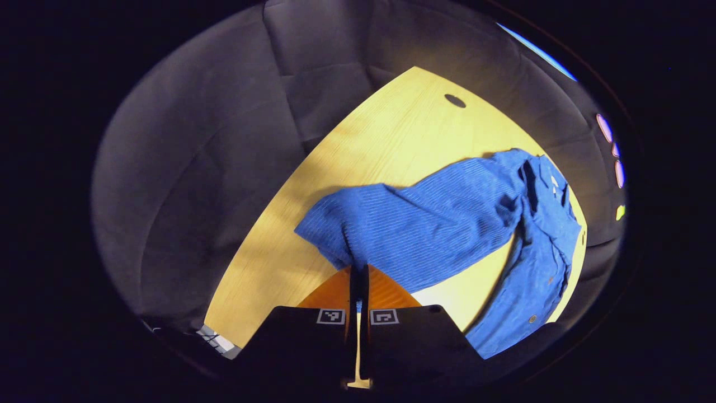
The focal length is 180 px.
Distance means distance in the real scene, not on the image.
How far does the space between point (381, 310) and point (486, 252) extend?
19.6 cm

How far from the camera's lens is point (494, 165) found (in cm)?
23.1

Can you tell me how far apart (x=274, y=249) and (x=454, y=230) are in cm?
21.5

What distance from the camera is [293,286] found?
0.17 m

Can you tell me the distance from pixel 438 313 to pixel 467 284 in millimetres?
167

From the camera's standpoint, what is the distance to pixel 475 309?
169mm

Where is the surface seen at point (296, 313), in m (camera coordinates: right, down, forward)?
(-0.030, 0.060, 0.069)

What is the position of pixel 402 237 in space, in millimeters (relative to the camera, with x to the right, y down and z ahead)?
(49, 39, 191)

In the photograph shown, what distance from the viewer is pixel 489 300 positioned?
6.82 inches

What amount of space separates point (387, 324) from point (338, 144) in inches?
9.41

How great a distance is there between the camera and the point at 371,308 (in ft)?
0.27

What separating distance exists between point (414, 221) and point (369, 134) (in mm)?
157

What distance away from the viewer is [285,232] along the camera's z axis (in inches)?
7.48

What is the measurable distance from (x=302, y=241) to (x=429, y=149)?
0.763 feet

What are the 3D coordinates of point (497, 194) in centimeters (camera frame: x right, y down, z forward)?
(21.9, -2.0, 21.9)

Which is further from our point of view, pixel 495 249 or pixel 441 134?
pixel 441 134

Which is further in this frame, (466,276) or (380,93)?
(380,93)

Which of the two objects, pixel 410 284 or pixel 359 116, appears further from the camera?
pixel 359 116

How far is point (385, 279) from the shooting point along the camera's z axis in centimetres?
11.7

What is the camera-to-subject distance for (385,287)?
0.344ft

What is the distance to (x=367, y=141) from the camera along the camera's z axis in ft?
0.80
